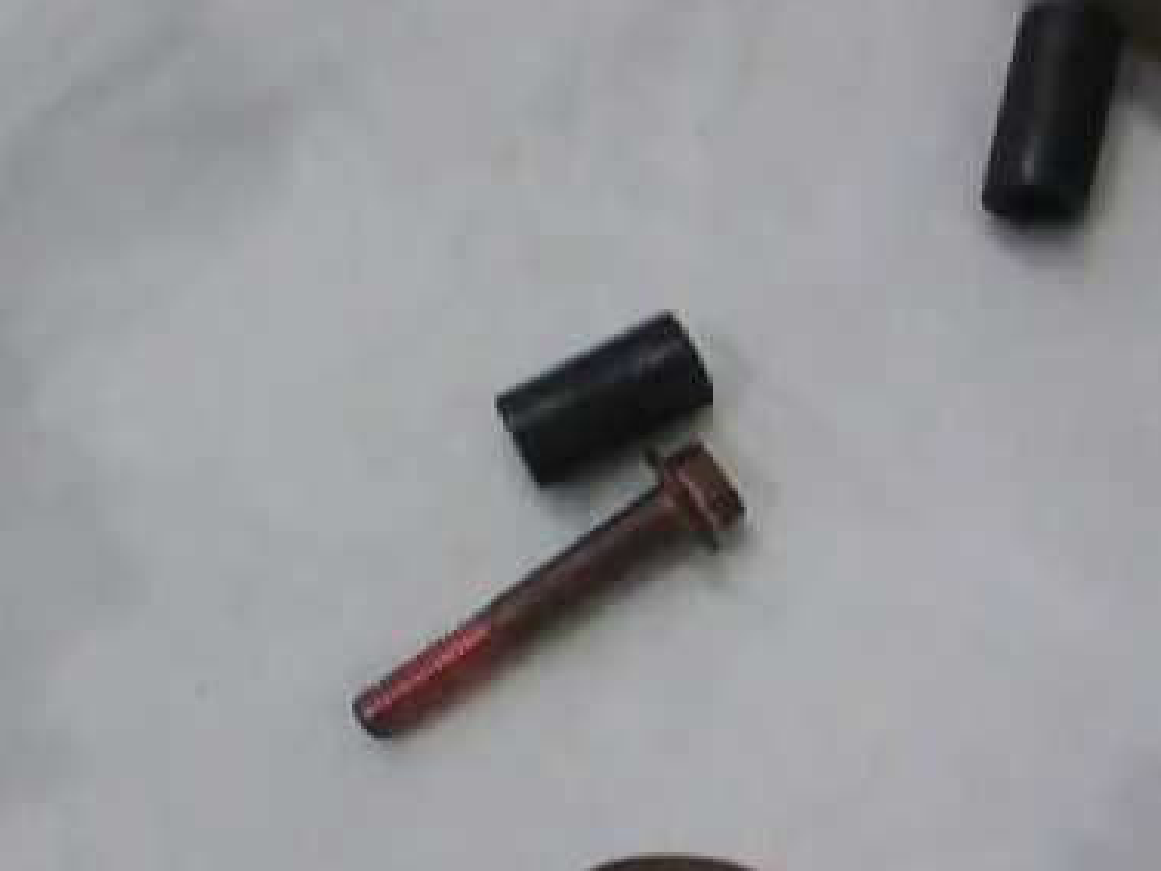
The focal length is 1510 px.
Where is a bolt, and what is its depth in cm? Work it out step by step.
Location: (690, 504)
Opposite edges: (371, 686), (724, 476)
Apparent size = √((724 - 371)² + (686 - 476)²) = 411 px
True size ≈ 7.1 cm
Distance from the camera = focal length × true size / apparent size = 1510 × 7.1 / 411 = 26.1 cm
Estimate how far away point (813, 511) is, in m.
0.265
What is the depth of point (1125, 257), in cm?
26.7
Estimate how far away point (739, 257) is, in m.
0.270
